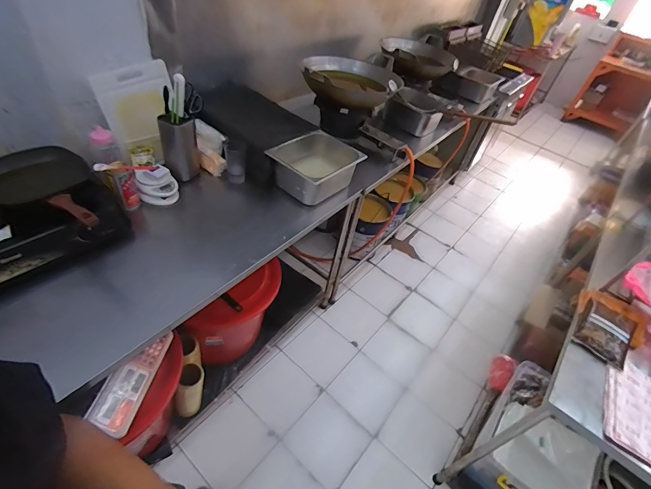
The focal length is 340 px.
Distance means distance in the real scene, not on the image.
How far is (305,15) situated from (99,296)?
1612 millimetres

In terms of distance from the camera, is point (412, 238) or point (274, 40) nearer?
point (274, 40)

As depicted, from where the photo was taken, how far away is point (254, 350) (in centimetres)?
157.6

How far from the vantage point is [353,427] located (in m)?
1.520

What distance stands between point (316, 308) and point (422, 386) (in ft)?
2.259

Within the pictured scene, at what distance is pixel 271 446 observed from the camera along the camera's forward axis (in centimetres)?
135.4

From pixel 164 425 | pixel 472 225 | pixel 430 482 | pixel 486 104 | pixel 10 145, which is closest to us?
pixel 10 145

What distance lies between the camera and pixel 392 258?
2347 millimetres

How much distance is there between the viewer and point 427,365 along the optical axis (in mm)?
1887

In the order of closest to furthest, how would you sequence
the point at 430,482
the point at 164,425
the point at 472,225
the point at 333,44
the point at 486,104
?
the point at 164,425 < the point at 430,482 < the point at 333,44 < the point at 486,104 < the point at 472,225

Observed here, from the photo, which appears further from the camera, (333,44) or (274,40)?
(333,44)

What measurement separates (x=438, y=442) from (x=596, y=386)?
83.0cm

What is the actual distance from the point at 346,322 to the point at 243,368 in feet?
2.129

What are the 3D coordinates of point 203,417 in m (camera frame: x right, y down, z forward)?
(-0.494, 0.703, 1.393)

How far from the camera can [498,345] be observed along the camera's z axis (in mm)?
1977

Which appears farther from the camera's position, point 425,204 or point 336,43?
point 425,204

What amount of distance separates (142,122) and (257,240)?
0.515 m

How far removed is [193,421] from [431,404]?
1.116m

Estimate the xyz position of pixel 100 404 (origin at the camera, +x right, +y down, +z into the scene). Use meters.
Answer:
(-0.560, 0.399, 0.854)

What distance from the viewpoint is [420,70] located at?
6.393ft

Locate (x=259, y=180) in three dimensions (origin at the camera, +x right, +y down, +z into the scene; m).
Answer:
(-0.253, -0.244, 1.311)

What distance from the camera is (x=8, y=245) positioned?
786 millimetres

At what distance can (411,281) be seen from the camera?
2.262 m
